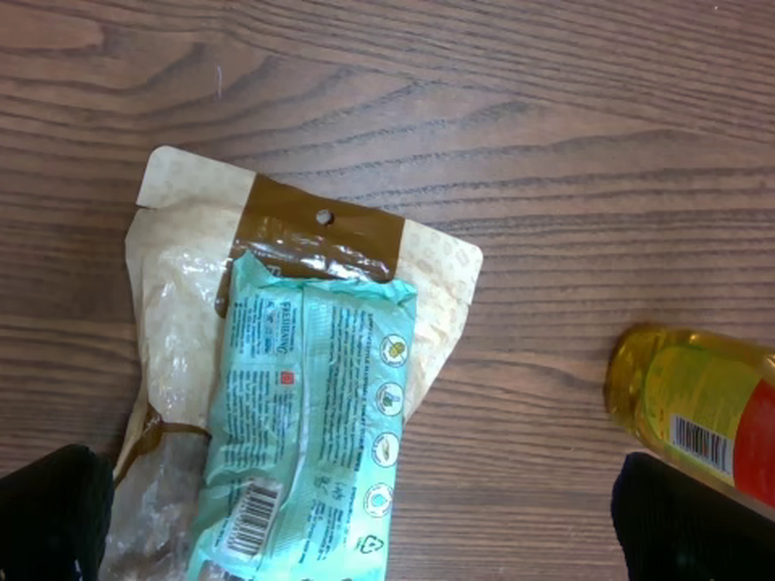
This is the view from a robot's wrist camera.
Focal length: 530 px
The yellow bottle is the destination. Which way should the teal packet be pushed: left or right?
right
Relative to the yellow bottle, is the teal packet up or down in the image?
down
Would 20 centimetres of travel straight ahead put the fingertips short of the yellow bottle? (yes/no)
No.
